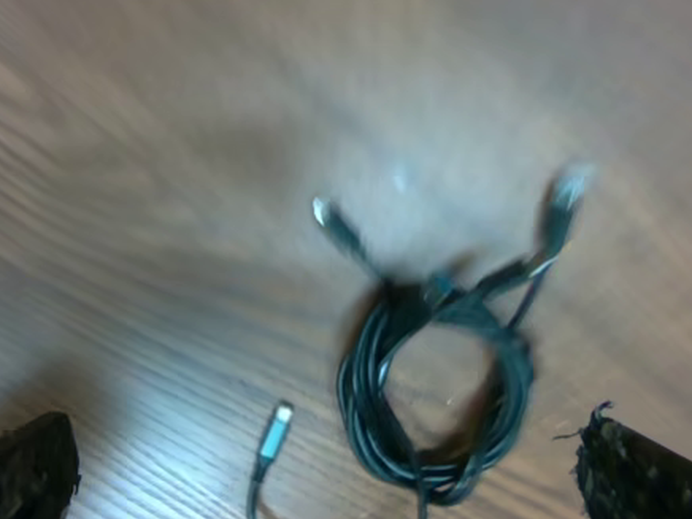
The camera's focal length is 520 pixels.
**Question:** Is the distance from the camera to the spot at x=672, y=389 smaller than the distance from the camera to the spot at x=124, y=119? Reply YES or NO.
**Answer:** NO.

**Question:** How far from the camera would you say the spot at x=291, y=94 is?
**Answer:** That's 0.262 metres.

**Question:** What's the depth to the spot at x=69, y=237?
**Answer:** Close to 0.260 metres.

**Question:** What's the distance to the spot at x=613, y=300 from the camera position?
**Answer:** The depth is 0.291 metres.

